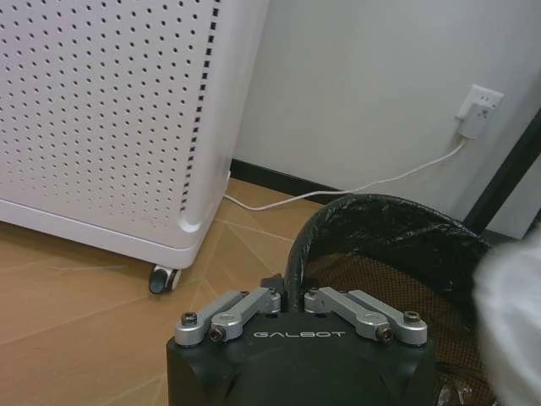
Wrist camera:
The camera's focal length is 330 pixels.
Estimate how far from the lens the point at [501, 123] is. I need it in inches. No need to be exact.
33 inches.
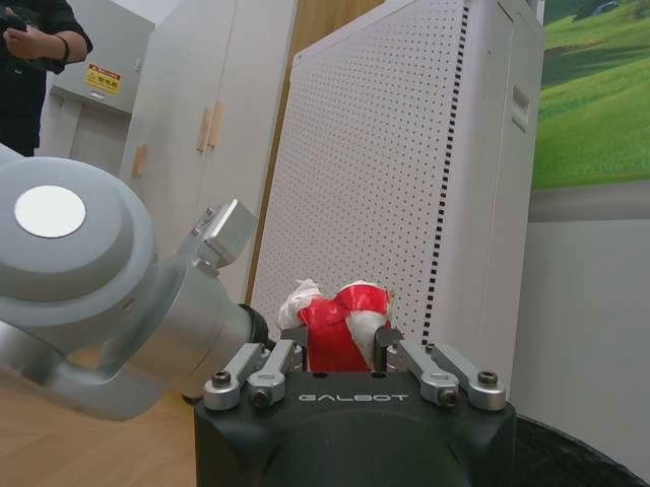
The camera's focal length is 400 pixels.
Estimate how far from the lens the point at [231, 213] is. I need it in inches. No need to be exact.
10 inches.
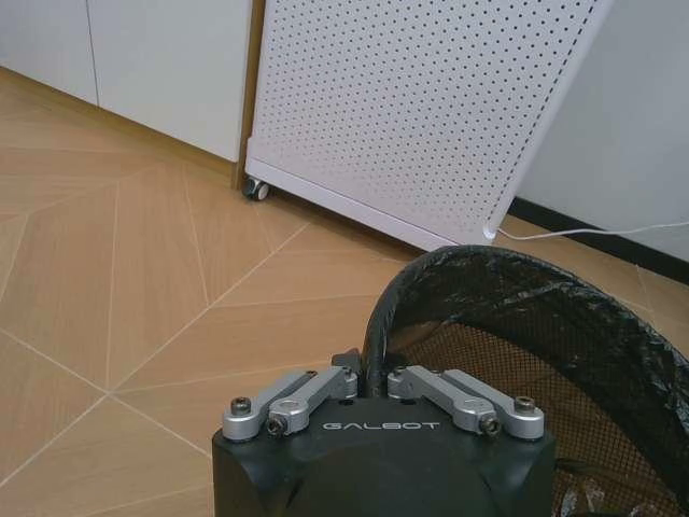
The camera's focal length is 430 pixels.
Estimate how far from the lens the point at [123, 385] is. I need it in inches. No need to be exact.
21 inches.
